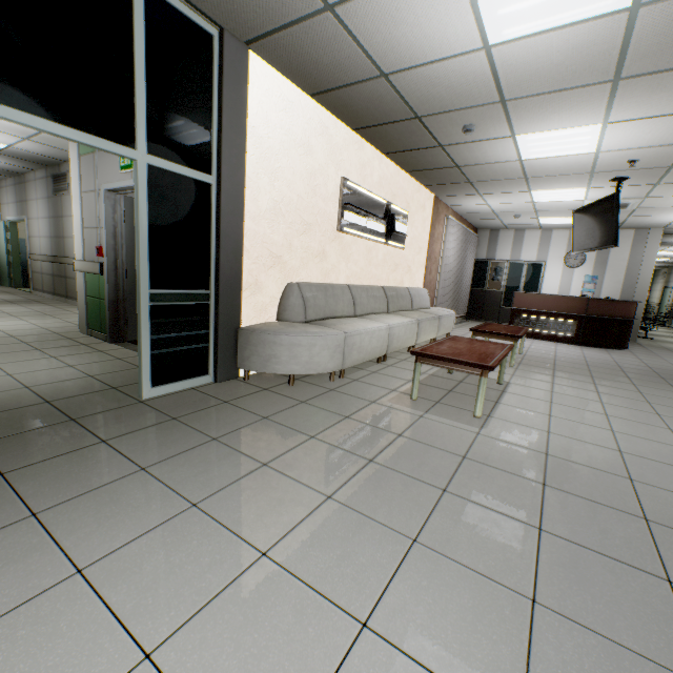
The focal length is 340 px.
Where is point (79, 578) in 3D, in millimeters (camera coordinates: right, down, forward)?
(-984, 928, 1288)

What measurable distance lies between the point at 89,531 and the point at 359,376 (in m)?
3.06

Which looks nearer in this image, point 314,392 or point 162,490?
point 162,490

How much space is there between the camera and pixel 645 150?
4.73 m

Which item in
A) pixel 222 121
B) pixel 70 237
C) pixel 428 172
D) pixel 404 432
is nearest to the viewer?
pixel 404 432

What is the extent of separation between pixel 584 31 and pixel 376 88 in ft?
6.17

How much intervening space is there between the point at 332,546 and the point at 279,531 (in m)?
0.27

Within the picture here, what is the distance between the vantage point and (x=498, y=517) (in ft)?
5.99

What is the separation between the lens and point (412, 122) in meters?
4.45

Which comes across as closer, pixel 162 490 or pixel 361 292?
pixel 162 490

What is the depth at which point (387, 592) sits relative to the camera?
4.38 ft

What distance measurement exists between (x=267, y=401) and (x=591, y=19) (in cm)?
406

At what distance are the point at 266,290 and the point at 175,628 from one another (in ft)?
10.6

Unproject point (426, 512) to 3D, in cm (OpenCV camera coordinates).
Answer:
(49, 95, 182)

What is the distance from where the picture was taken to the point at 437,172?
6.39 meters

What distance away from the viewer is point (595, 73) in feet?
10.4

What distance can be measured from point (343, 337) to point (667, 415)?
3.66 metres

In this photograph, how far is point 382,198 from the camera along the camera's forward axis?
19.2ft

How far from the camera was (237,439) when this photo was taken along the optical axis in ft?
8.00

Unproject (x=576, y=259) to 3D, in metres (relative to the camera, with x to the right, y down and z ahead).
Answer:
(7.68, -2.47, 10.75)

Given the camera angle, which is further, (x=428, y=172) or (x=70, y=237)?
(x=70, y=237)

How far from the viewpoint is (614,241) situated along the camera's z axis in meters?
5.46

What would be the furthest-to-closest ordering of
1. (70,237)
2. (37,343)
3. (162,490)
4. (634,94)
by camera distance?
(70,237), (37,343), (634,94), (162,490)
